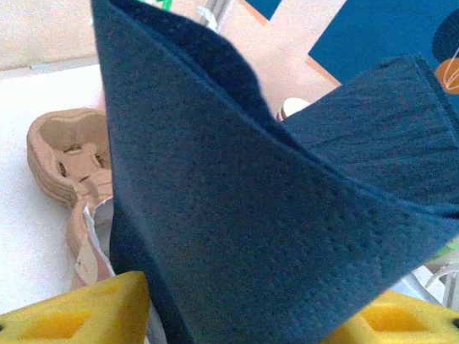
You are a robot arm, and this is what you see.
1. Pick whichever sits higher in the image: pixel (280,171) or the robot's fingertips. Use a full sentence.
Pixel (280,171) is higher in the image.
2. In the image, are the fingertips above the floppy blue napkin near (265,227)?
No.
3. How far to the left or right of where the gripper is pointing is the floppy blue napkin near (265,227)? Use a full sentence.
Taken left-right from the claw, the floppy blue napkin near (265,227) is located 6 millimetres right.
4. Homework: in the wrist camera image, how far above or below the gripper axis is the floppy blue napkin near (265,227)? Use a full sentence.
In the wrist view, the vertical jog that puts the tool tip in line with the floppy blue napkin near (265,227) is 38 millimetres up.
